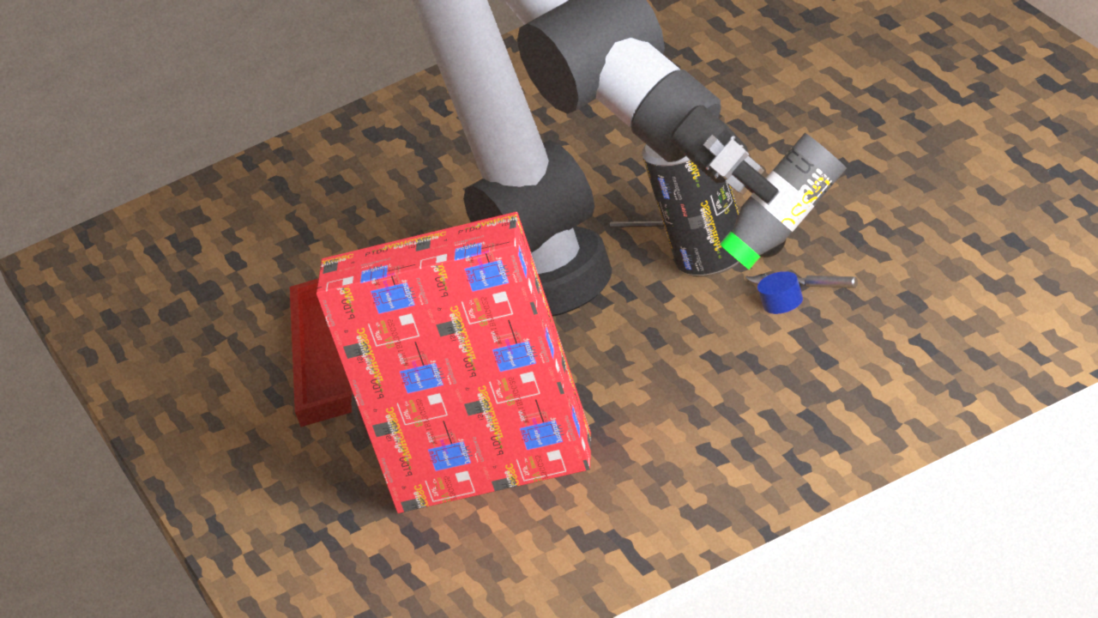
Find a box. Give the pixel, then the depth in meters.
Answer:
(455,362), 2.886 meters

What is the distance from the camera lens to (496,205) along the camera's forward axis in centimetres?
310.9

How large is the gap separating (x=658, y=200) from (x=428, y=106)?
517mm

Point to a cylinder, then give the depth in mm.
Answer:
(780, 293), 3049 mm

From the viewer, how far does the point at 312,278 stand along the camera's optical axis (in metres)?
3.346

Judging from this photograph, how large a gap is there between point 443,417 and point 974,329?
0.440m

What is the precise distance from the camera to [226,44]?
5.556 meters

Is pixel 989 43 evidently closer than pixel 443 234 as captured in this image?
No

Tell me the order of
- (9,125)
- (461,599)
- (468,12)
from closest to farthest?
(461,599)
(468,12)
(9,125)

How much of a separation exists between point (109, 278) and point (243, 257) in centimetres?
14.0

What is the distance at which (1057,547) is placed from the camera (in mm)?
2572

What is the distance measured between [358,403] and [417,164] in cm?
61.2

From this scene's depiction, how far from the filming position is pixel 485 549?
288.2cm

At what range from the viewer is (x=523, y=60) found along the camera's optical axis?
2.828 m

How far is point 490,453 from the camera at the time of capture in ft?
9.615

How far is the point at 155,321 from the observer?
336.1cm

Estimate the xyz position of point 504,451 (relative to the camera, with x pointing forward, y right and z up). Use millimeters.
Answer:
(2929, -36, -116)

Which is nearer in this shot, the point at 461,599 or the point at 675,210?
the point at 461,599

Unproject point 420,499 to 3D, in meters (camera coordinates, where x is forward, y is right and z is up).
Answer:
(2.955, -0.105, -0.156)
